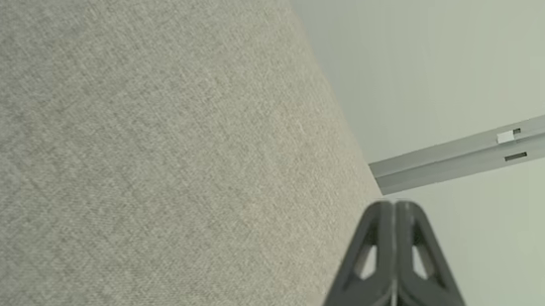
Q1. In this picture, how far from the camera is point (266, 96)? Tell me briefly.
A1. 29.9 centimeters or so.

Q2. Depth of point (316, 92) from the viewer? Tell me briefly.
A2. Around 37.0 centimeters.

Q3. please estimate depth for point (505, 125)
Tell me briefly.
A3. Somewhere near 67.8 centimeters.

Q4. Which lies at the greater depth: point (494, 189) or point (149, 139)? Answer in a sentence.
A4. Point (494, 189) lies farther out.

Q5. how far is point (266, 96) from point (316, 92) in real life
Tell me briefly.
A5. Close to 8.1 centimeters.

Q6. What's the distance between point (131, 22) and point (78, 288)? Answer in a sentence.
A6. It comes to 11.3 centimeters.

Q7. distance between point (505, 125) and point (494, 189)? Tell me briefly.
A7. Roughly 12.0 centimeters in a straight line.

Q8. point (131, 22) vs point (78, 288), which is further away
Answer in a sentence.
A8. That's point (131, 22).

